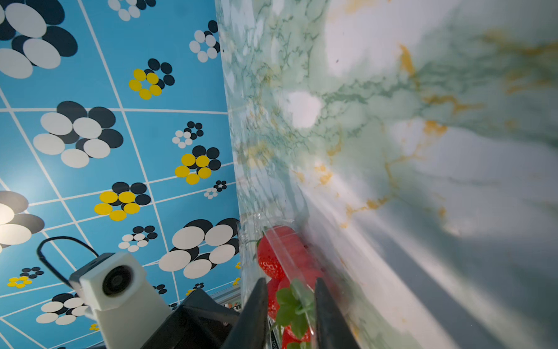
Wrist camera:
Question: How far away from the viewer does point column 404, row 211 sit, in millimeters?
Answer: Its depth is about 77 mm.

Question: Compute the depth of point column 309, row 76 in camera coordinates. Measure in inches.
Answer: Its depth is about 4.6 in.

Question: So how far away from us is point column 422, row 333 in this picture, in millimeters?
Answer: I'd say 81 mm.

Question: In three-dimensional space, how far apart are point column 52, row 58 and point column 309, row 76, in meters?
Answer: Close to 0.401 m.

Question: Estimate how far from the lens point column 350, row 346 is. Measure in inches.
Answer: Maybe 2.4 in.

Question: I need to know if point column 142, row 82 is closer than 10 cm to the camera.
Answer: No

